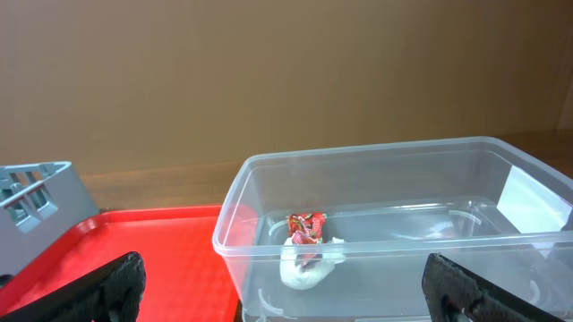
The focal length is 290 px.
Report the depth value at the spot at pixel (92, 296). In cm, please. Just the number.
7.0
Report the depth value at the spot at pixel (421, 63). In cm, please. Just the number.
54.4
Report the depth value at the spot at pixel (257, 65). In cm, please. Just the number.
55.3
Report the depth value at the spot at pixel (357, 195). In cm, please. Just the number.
39.8
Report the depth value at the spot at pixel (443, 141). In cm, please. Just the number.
36.6
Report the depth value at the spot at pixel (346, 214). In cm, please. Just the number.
40.5
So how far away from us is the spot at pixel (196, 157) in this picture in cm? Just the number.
63.9
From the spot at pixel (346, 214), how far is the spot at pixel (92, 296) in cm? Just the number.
36.4
